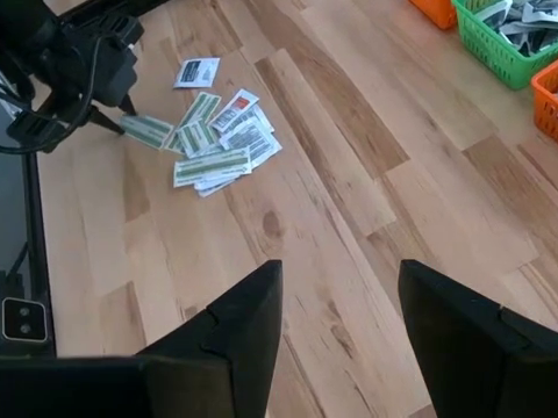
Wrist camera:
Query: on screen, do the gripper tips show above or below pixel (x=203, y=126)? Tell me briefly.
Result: The gripper tips appear below pixel (x=203, y=126) in the camera image.
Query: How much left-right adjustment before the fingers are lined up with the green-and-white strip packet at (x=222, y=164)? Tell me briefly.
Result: Maybe 10.8cm left.
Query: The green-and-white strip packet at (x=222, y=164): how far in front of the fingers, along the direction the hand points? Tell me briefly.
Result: 31.0cm.
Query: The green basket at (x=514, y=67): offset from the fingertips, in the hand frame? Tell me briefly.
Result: 18.0cm right, 5.7cm up and 27.7cm forward.
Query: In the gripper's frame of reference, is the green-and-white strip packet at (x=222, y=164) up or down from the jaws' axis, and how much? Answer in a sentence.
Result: It's 4.4cm down in the gripper's frame.
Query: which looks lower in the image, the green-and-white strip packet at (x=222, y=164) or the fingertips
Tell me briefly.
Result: In the image, the fingertips appear lower than the green-and-white strip packet at (x=222, y=164).
